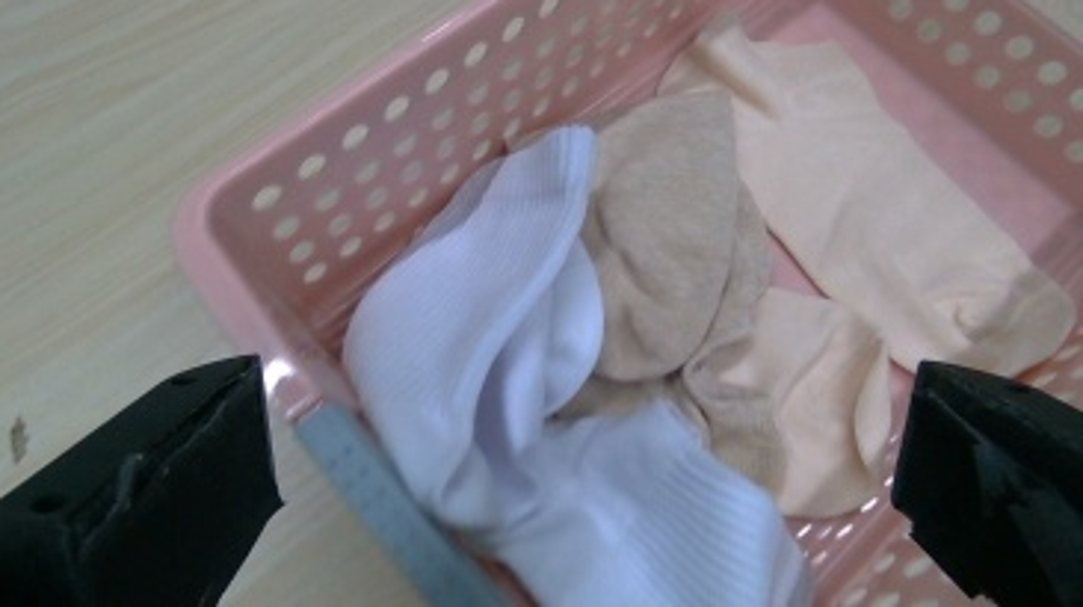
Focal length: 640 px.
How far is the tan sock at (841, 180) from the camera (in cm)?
24.4
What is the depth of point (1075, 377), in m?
0.208
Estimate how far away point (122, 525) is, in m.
0.061
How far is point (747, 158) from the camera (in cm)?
26.2
